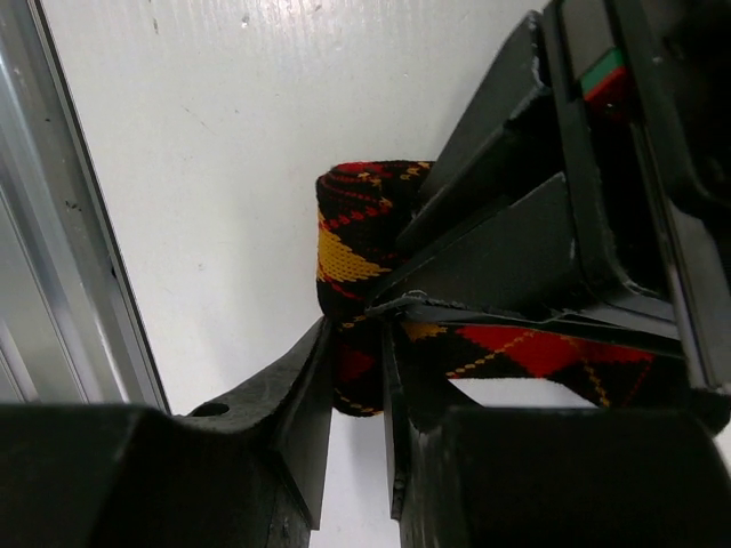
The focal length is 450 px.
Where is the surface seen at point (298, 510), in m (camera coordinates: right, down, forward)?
(-0.015, 0.047, 0.088)

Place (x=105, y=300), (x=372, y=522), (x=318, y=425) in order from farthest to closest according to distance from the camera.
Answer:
(x=372, y=522) > (x=105, y=300) > (x=318, y=425)

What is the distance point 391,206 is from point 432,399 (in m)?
0.063

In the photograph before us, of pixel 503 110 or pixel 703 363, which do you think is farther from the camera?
pixel 503 110

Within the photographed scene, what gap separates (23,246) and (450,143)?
0.156 meters

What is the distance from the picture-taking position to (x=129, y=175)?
0.491ft

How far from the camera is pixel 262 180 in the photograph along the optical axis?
14.6cm

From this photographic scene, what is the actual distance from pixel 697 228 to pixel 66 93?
6.79 inches

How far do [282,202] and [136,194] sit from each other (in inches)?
2.01

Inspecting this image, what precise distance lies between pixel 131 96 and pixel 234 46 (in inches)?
1.49

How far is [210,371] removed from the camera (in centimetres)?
17.7

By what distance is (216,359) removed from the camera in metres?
0.175

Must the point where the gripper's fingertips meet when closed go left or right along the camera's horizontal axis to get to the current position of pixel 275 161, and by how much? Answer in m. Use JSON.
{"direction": "left", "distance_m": 0.026}

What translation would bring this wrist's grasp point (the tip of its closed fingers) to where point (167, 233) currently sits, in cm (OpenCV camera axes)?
(-6.7, -3.2, 0.7)

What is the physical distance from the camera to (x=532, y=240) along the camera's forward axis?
0.246 feet

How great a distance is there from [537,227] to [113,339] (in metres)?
0.167

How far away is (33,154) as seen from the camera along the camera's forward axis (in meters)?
0.148

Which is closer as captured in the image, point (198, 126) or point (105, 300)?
point (198, 126)

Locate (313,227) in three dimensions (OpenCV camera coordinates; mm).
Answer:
(-21, -15, 151)

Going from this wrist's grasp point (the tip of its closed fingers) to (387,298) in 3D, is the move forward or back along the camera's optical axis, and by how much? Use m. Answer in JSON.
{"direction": "back", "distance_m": 0.024}

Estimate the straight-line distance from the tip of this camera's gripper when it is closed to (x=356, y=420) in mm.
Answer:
51

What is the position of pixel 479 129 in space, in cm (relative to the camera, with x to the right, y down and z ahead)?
(2.3, -3.1, 9.9)

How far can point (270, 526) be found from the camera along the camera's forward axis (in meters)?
0.072

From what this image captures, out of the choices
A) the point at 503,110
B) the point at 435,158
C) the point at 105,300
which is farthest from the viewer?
the point at 105,300

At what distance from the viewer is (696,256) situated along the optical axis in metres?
0.055

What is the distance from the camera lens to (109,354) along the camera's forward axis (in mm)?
177

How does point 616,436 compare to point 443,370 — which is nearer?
point 616,436
